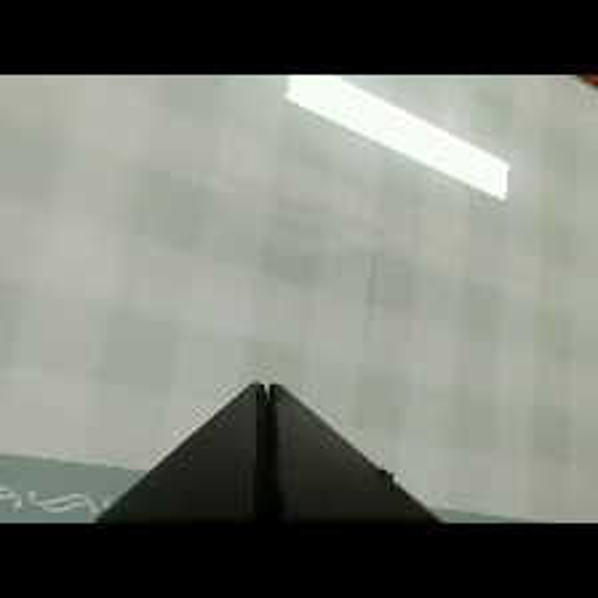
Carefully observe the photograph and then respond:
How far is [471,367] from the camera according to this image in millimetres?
436

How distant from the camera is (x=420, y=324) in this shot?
0.42 m

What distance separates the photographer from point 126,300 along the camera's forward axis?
0.33 metres

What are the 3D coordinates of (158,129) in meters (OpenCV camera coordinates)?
(-0.066, -0.099, 0.351)

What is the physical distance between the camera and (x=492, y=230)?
0.47 m

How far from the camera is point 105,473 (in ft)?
1.00

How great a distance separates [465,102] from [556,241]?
0.428 ft

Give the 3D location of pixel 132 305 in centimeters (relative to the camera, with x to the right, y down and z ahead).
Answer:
(-7.5, -0.2, 32.7)

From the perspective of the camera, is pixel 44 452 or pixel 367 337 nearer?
pixel 44 452

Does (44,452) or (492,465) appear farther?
(492,465)

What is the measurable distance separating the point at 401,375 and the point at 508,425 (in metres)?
0.10

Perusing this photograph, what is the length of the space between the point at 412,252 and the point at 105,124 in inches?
8.27

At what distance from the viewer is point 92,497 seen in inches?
11.84

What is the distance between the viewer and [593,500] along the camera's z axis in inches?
18.66

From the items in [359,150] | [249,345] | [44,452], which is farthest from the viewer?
[359,150]

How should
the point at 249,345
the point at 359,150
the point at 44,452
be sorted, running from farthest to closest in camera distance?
the point at 359,150
the point at 249,345
the point at 44,452

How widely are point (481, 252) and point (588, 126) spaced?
187mm

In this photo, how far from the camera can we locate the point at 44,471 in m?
0.29

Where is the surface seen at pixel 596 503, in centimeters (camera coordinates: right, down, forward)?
(23.5, 14.4, 47.5)

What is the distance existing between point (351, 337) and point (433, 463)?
9.8 cm

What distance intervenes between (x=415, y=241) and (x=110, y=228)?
0.20 meters

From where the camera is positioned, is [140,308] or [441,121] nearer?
[140,308]

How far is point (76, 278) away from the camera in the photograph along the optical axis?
1.034 ft
